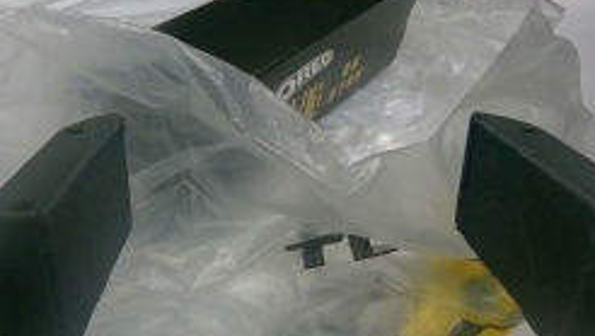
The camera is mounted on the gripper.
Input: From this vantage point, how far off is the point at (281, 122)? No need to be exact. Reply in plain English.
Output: Maybe 5 in.
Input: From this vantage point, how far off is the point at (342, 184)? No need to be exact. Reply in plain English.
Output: Maybe 5 in.
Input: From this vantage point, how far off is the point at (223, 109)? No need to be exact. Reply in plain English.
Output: Maybe 4 in.
